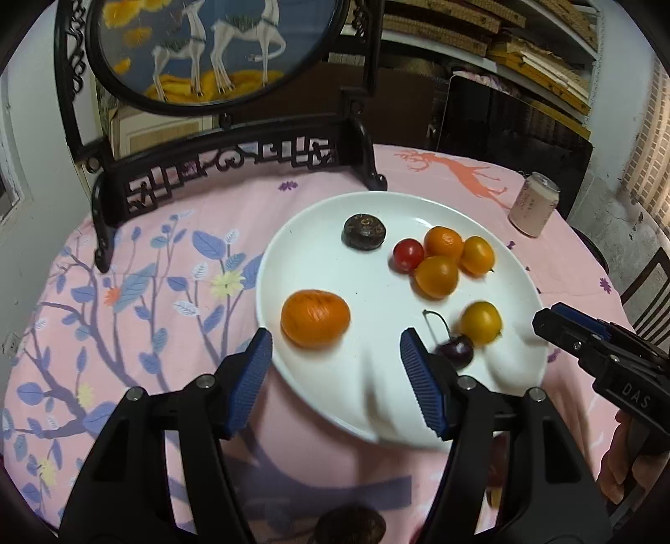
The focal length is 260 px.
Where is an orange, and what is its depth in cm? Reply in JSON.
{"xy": [315, 318], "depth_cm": 15.3}
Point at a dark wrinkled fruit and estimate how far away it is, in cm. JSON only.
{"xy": [364, 231], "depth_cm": 23.9}
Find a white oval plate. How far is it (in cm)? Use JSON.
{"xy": [356, 384], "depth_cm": 16.1}
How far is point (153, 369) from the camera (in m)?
0.152
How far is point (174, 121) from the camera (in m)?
0.800
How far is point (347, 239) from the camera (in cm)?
24.8
